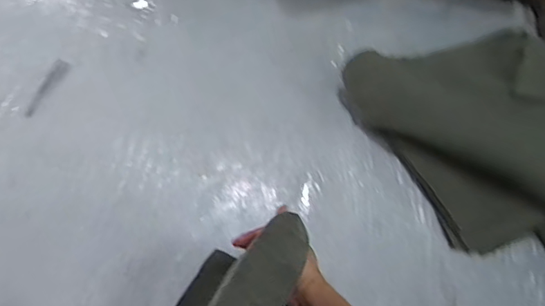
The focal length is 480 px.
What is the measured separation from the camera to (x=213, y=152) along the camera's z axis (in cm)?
99.9

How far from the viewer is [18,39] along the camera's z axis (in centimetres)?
108.0

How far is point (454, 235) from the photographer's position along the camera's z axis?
37.35 inches

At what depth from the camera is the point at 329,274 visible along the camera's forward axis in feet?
3.021

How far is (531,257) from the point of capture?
3.056 feet

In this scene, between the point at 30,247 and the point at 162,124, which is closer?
the point at 30,247

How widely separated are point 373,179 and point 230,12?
506 mm

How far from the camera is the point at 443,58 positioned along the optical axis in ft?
3.299

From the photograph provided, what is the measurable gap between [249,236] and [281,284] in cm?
21.2

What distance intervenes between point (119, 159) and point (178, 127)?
139mm

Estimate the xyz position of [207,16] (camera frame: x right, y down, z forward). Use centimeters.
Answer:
(-15.5, -32.1, 111.3)

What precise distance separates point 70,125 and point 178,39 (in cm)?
30.9

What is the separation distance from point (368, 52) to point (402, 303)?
54.1 centimetres

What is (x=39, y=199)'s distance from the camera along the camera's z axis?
0.915 meters

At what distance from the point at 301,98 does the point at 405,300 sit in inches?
18.15

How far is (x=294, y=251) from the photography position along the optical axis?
1.730 ft

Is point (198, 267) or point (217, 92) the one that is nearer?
point (198, 267)

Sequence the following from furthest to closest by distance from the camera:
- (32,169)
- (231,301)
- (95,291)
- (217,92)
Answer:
1. (217,92)
2. (32,169)
3. (95,291)
4. (231,301)

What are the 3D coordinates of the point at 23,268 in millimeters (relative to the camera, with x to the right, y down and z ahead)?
(-450, 207, 846)

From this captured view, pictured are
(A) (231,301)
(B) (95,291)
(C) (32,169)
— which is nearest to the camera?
(A) (231,301)

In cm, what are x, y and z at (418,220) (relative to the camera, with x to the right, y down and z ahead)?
(27.8, 13.0, 96.0)

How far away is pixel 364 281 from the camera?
909mm

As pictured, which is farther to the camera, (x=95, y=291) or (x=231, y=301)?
(x=95, y=291)
